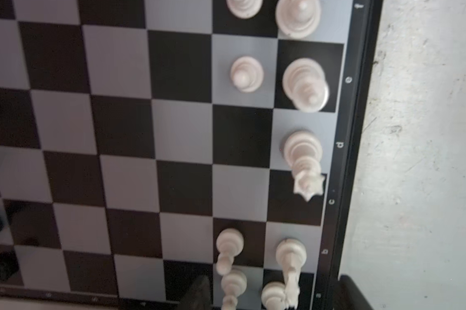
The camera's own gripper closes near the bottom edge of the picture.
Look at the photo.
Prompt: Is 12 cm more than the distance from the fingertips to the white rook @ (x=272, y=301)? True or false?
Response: True

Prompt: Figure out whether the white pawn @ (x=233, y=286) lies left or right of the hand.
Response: left

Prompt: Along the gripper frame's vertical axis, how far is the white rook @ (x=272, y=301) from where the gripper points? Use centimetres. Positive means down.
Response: 6.9

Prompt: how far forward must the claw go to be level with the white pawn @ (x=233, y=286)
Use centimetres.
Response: 5.0

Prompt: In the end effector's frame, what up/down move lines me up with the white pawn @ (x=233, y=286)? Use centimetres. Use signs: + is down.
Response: 6.0

